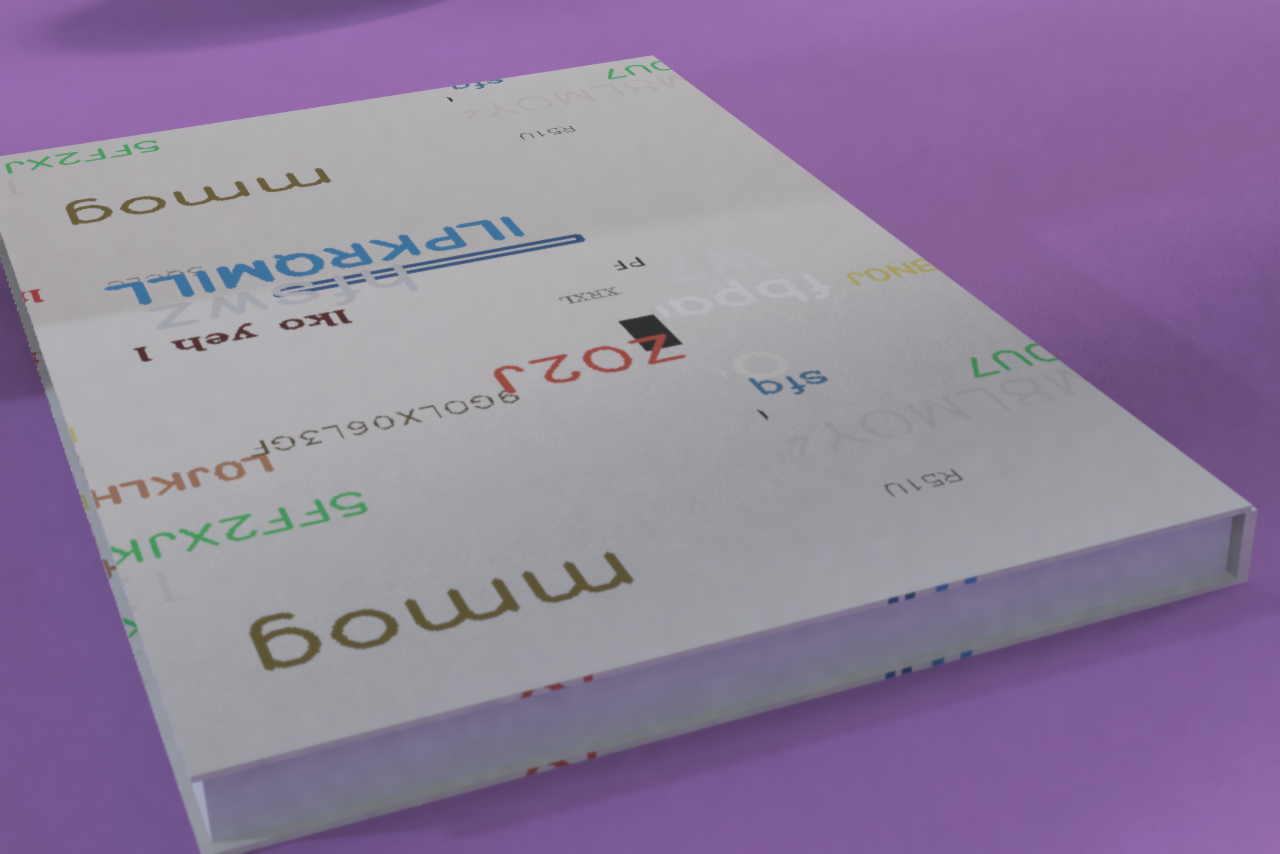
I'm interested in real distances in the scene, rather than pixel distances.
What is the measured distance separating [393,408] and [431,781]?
0.081 m

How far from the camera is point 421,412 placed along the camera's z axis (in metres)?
0.323

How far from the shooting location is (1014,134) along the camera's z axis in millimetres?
459

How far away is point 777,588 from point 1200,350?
0.124 m

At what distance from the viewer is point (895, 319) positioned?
0.348 m

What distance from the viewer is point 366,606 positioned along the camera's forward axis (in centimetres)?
27.5

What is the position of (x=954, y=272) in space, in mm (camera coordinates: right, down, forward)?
(60, -30, 395)

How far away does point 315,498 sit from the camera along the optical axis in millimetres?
300

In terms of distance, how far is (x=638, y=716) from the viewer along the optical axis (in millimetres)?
268

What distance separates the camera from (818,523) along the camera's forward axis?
290mm

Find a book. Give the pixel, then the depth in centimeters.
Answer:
(546,440), 31.4 centimeters

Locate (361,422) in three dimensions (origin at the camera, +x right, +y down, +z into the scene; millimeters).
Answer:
(-43, -1, 320)

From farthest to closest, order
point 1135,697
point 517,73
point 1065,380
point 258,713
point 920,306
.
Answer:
point 517,73 → point 920,306 → point 1065,380 → point 1135,697 → point 258,713

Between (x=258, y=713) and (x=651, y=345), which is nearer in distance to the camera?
(x=258, y=713)

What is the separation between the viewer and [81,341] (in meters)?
0.348

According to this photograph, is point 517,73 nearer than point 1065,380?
No

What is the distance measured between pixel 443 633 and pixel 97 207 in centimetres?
16.9

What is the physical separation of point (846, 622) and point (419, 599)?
2.24 inches
